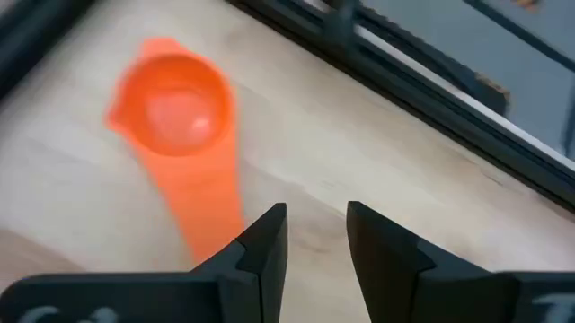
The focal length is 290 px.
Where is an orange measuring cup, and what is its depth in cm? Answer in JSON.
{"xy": [172, 112], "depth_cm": 16.1}
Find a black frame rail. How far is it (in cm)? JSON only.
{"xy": [320, 30], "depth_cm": 19.8}
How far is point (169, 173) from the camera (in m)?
0.150
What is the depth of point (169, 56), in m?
0.155
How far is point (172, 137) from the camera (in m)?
0.158
